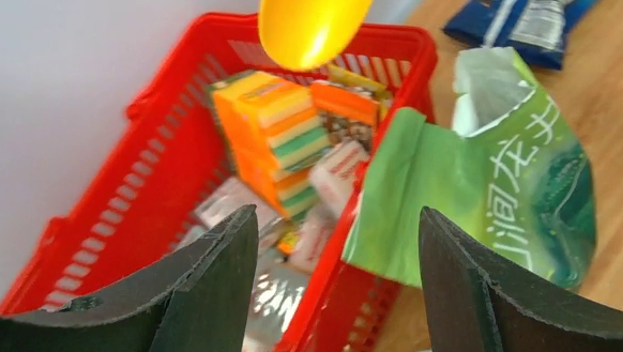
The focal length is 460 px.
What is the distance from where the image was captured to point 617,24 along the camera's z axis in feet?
1.896

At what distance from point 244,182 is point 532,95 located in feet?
1.225

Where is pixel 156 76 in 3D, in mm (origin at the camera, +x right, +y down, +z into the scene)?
(-178, -115, 542)

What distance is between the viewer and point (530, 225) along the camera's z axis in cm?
37.0

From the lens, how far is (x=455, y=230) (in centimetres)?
12.1

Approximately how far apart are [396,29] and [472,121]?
0.114 metres

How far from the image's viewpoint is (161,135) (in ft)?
1.814

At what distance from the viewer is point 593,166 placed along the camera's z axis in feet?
1.677

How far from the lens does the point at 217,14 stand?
0.548m

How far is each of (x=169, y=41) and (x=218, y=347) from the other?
52.3 centimetres

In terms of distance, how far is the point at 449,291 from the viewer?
0.348 ft

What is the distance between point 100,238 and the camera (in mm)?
525

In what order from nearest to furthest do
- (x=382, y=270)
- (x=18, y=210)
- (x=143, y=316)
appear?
(x=143, y=316) < (x=382, y=270) < (x=18, y=210)

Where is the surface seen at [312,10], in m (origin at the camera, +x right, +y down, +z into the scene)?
(0.001, -0.089, 0.245)

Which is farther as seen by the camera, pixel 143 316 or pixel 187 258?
pixel 187 258

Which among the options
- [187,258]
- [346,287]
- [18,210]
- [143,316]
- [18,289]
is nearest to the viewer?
[143,316]

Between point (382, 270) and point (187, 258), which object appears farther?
point (382, 270)

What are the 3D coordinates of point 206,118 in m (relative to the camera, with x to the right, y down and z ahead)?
(-0.133, -0.074, 0.595)

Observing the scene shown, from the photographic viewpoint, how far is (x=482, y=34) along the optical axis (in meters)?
0.610

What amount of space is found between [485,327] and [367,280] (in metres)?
0.367

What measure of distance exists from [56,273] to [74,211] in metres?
0.066

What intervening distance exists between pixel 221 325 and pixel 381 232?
221 mm

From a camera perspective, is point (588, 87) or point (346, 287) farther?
point (588, 87)
